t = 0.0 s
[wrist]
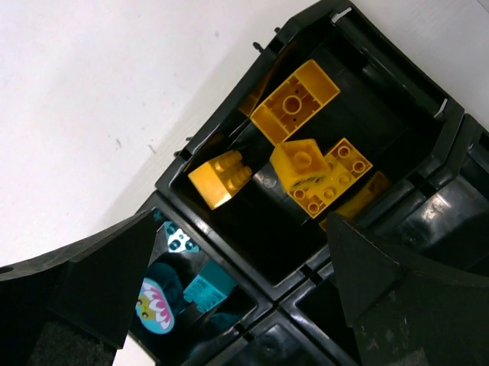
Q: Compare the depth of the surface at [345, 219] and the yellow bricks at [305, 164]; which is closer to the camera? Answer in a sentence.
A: The closer one is the surface at [345, 219].
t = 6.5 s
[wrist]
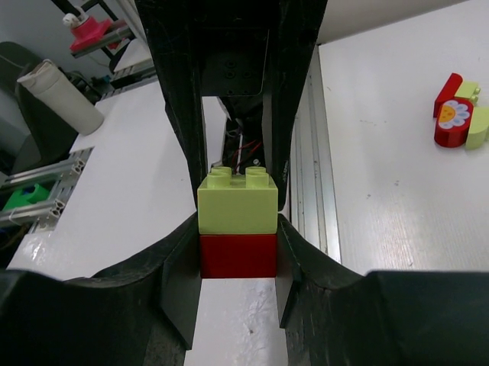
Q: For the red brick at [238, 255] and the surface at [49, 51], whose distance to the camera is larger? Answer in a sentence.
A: I think the surface at [49, 51].
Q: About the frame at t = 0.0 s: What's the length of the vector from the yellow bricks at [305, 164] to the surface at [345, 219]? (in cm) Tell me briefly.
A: About 9.4 centimetres apart.
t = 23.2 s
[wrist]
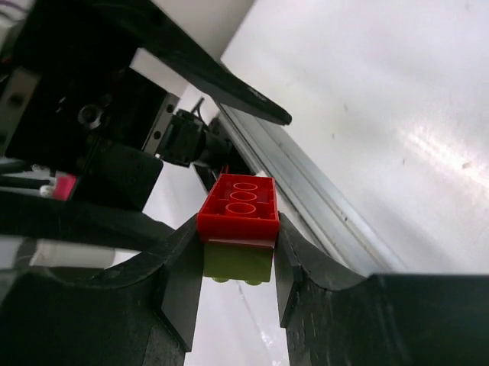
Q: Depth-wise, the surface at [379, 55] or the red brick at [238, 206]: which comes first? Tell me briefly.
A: Going with the red brick at [238, 206].
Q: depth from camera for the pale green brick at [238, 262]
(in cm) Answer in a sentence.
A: I'd say 12.5 centimetres.
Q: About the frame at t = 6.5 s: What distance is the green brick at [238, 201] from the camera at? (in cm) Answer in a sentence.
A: The depth is 11.7 centimetres.
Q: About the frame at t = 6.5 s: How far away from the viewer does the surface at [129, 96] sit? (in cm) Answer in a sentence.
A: The surface at [129, 96] sits about 86.3 centimetres away.
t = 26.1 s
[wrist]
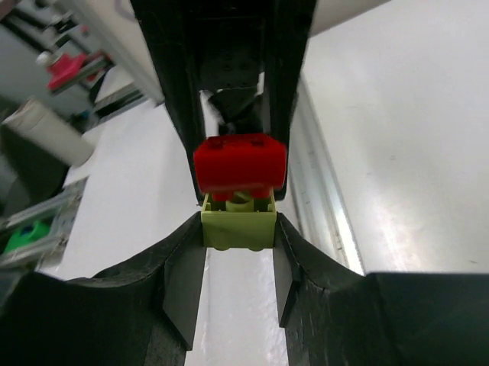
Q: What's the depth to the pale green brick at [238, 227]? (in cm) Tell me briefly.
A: Roughly 13.0 centimetres.
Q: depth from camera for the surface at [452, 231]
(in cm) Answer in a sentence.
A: The camera is 33.6 centimetres from the surface at [452, 231].
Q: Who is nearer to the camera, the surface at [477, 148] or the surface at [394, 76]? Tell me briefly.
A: The surface at [477, 148].
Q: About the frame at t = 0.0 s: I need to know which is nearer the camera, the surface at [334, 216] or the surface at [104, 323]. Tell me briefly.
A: The surface at [104, 323], it seems.
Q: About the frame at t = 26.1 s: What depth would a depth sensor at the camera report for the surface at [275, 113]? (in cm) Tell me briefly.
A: Maybe 13.7 centimetres.
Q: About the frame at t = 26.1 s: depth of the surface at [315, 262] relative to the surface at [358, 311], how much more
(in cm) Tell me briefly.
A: Close to 4.6 centimetres.
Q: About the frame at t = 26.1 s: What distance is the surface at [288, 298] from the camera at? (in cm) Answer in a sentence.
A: I'd estimate 8.2 centimetres.
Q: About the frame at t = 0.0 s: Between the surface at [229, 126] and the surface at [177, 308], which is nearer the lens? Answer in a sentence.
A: The surface at [229, 126] is the nearer one.
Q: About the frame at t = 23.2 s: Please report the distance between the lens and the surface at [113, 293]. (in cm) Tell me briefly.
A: Looks like 4.8 centimetres.
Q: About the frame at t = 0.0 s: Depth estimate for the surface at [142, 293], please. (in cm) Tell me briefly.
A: About 29.0 centimetres.
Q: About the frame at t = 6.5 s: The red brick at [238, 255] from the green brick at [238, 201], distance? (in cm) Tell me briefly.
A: approx 2.3 centimetres
